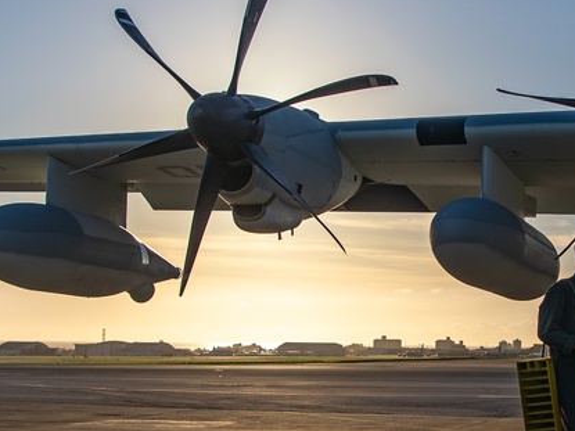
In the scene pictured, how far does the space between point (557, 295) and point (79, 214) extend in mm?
11989

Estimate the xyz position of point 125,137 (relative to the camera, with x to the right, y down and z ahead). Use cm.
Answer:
(-256, -123, 1675)

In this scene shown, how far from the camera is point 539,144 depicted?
15199mm

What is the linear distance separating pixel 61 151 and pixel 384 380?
19944mm

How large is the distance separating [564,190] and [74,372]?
2850 cm

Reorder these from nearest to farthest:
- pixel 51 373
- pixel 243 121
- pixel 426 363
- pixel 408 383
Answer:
pixel 243 121 < pixel 408 383 < pixel 51 373 < pixel 426 363

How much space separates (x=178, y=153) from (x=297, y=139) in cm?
243

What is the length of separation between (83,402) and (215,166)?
27.2ft

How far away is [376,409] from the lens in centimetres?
1989

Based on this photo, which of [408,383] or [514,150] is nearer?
[514,150]

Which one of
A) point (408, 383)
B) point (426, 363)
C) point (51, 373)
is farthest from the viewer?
point (426, 363)

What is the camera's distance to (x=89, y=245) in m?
17.6

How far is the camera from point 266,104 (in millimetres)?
14961

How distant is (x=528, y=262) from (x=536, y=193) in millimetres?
3822

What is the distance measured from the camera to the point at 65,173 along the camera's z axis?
17.7 m

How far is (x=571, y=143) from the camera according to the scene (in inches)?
593

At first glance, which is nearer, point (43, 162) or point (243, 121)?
point (243, 121)

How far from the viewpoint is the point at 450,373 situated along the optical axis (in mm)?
44035

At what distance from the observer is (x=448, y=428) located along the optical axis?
1511cm

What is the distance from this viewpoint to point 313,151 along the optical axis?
52.0 ft

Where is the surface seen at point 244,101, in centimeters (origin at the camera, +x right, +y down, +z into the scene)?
(-60, -160, 1480)

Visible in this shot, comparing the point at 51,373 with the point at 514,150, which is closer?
the point at 514,150

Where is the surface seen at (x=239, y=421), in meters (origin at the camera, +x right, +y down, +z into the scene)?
(-0.76, 3.26, 16.46)
